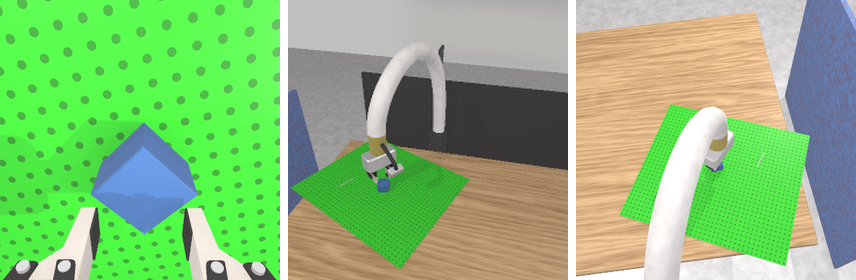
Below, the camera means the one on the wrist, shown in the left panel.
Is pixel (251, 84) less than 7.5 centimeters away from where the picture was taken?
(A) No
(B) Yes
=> A
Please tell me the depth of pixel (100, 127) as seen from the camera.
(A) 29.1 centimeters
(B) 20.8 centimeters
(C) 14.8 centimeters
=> C
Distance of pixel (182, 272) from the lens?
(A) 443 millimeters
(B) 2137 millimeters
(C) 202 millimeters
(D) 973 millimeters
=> C
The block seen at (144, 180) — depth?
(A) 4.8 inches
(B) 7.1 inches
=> A
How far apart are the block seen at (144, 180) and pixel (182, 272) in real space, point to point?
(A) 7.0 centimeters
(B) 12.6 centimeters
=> B
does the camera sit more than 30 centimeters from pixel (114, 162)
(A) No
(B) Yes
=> A
